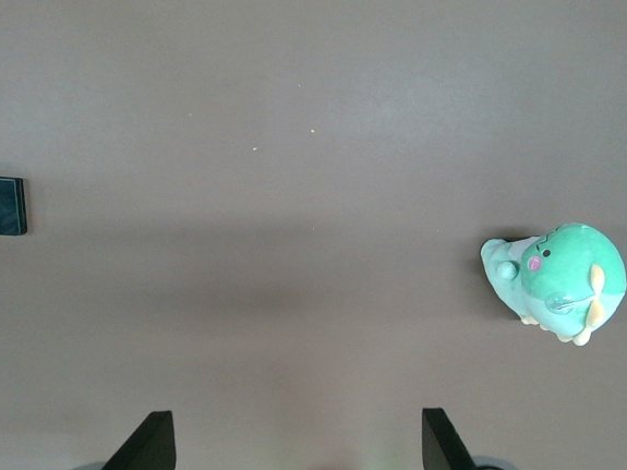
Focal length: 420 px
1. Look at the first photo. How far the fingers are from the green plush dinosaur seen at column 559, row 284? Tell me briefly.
Approximately 37.7 cm.
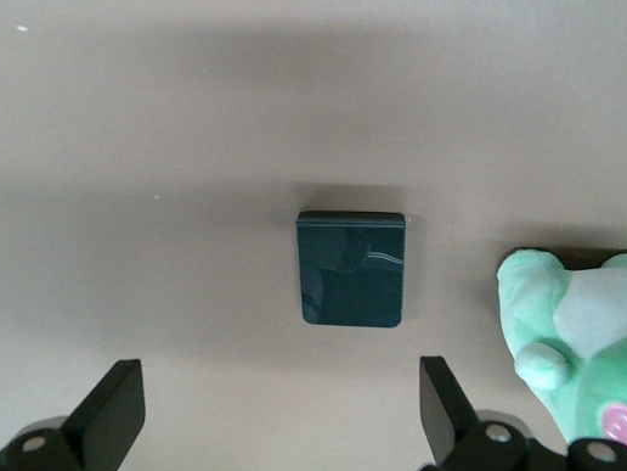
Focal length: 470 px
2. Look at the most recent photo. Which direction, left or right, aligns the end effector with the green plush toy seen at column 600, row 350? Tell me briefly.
Right, judging by the image.
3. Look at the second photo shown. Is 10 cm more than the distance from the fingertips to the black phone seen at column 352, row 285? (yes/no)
no
